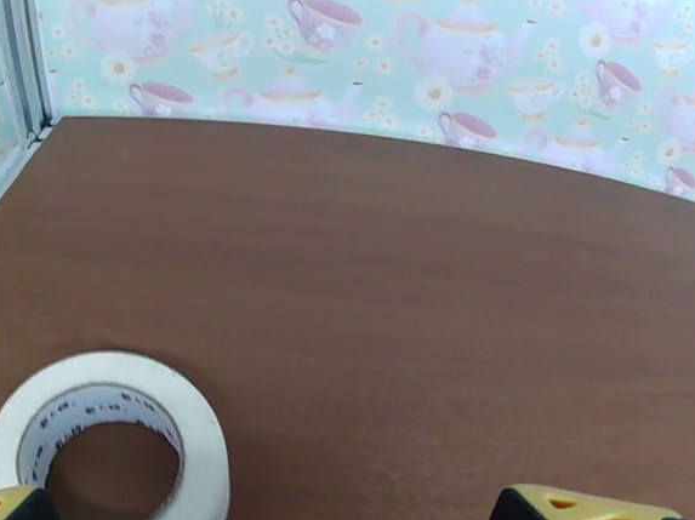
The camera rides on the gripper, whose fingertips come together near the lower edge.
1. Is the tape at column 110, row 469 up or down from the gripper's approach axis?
Down.
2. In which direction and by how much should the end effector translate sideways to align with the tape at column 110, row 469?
Left: 88 millimeters.
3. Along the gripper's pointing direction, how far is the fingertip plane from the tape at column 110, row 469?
Approx. 98 millimeters.
